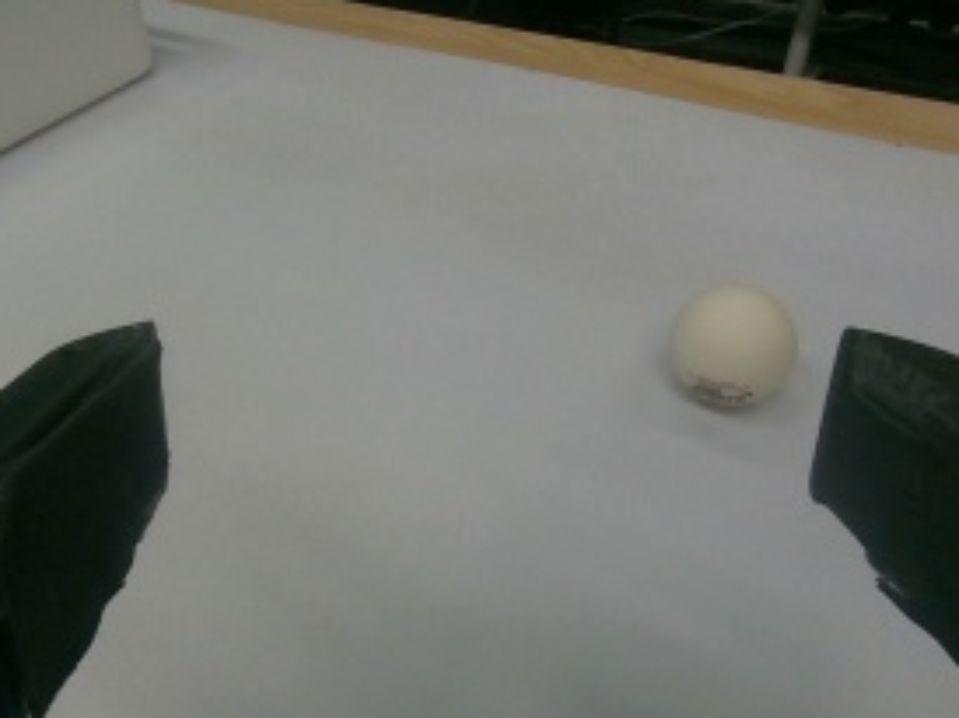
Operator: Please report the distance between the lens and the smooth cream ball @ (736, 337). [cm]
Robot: about 23.5 cm
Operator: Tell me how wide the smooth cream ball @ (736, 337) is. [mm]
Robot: about 38 mm
